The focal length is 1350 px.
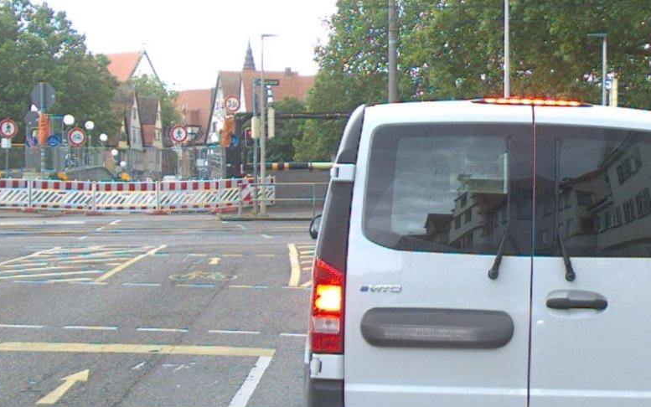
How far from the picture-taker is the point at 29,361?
37.4 ft

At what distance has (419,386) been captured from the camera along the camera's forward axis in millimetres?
5414

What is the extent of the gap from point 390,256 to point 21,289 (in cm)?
1260

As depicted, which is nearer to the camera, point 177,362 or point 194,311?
point 177,362

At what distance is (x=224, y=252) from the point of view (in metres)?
25.0

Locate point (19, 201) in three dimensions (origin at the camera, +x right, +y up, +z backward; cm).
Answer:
(-1130, 7, -5164)

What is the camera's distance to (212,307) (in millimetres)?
15495

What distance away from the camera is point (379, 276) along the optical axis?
17.8 ft

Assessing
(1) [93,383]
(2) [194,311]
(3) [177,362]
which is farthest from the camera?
(2) [194,311]

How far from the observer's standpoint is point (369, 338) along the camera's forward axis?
5.43 m

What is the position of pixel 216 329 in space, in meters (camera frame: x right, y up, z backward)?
(-1.06, -1.19, -13.54)

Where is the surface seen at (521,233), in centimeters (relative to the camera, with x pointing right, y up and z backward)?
(79, -11, -539)

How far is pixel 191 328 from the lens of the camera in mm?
13702

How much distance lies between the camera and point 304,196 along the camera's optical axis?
48.2m

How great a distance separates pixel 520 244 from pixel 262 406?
434cm

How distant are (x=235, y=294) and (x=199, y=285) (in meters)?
1.34

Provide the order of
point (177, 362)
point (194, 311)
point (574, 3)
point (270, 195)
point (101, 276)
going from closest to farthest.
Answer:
point (177, 362) → point (194, 311) → point (101, 276) → point (574, 3) → point (270, 195)

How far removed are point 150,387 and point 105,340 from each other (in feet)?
8.57

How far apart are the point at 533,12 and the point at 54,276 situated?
25880mm

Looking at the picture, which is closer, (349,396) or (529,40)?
(349,396)

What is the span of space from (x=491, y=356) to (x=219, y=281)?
45.2ft

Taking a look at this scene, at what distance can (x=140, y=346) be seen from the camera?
483 inches
